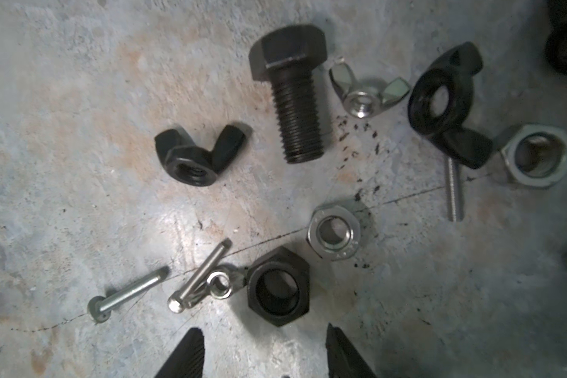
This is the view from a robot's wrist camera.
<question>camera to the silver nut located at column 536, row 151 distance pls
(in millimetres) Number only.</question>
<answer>88</answer>
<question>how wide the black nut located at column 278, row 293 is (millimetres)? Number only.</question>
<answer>23</answer>
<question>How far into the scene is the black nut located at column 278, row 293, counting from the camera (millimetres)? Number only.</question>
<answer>108</answer>
